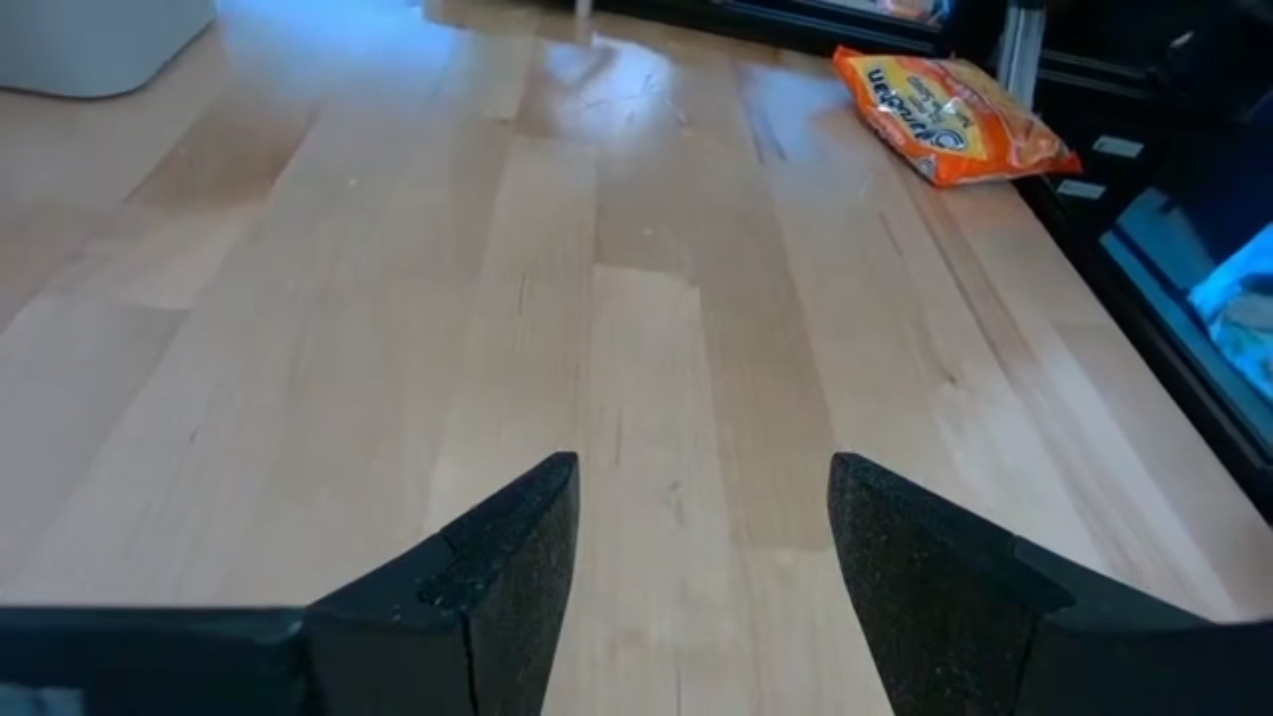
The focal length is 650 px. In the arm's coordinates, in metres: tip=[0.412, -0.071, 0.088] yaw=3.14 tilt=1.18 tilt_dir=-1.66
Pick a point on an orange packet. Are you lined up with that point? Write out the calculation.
Orange packet: pixel (969, 138)
Going straight down, the gripper lands at: (607, 682)
Gap right in the picture ≈ 0.213 m
Gap up in the picture ≈ 0.334 m
Picture right, in the arm's axes = (cos(yaw), sin(yaw)) = (cos(3.14), sin(3.14)) = (-1.000, 0.002)
Picture up, in the arm's axes = (-sin(yaw), cos(yaw)) = (-0.002, -1.000)
Move = gap right * picture right + gap up * picture up = 0.213 * (-1.000, 0.002) + 0.334 * (-0.002, -1.000) = (-0.214, -0.334) m
Goal = tip + move = (0.412, -0.071) + (-0.214, -0.334) = (0.198, -0.405) m
Distance to move = sqrt((-0.214)^2 + (-0.334)^2) = 0.397 m
Lined up (within 0.02 m)? 0.397 >= 0.02, so no
